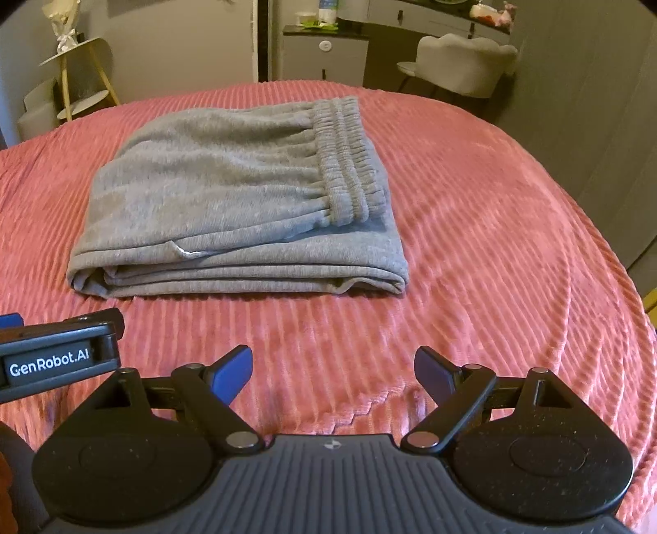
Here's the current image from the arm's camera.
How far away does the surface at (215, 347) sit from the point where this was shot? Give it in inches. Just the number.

9.3

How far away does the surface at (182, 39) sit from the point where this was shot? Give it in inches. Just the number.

50.5

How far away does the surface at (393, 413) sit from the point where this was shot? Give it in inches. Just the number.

8.2

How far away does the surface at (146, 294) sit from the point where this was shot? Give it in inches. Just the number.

9.9

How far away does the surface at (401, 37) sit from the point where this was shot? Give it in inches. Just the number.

45.6

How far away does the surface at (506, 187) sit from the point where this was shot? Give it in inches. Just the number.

16.4

